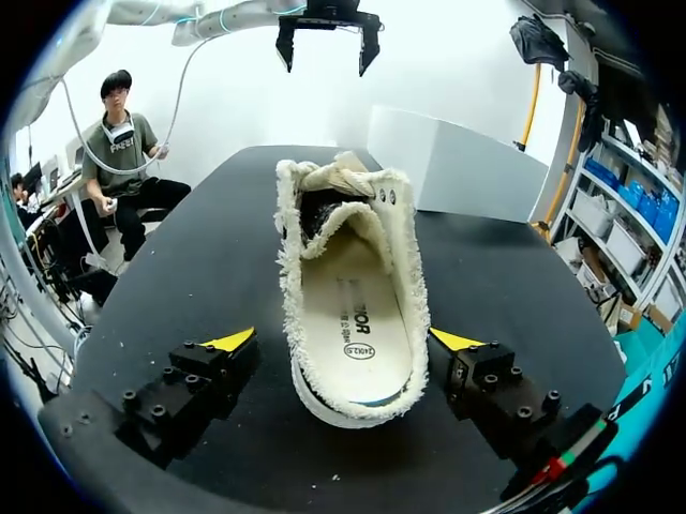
more remote of pixel [193, 197] and pixel [274, 105]	Pixel [274, 105].
more remote of pixel [323, 307] and pixel [187, 160]	Pixel [187, 160].
more remote of pixel [353, 211] and pixel [169, 238]	Pixel [169, 238].
camera range to pixel [315, 409]	9.8 centimeters.
pixel [353, 211] distance from pixel [323, 307]	6.0 centimeters.
